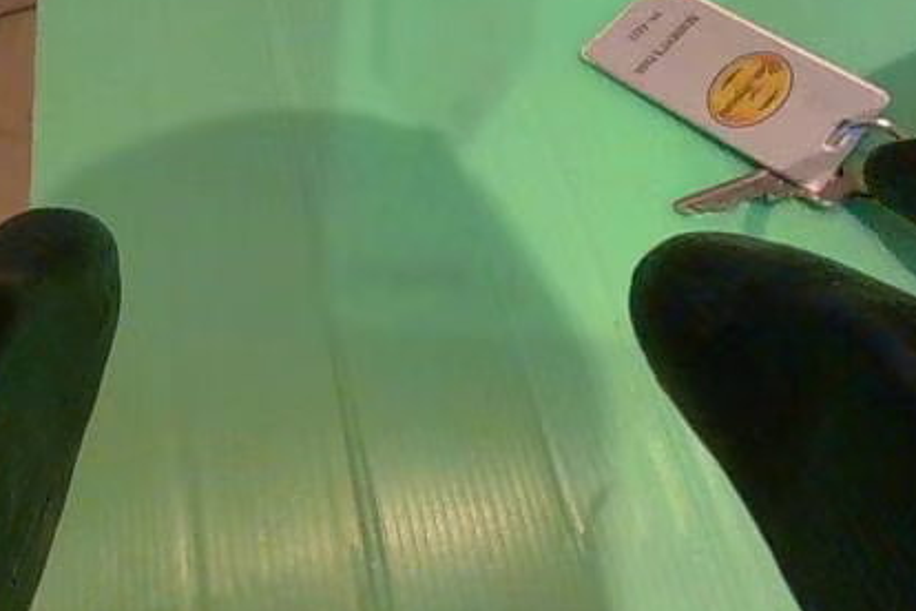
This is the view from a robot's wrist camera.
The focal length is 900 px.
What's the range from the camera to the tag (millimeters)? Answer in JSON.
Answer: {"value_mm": 272}
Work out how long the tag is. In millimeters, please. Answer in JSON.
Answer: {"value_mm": 79}
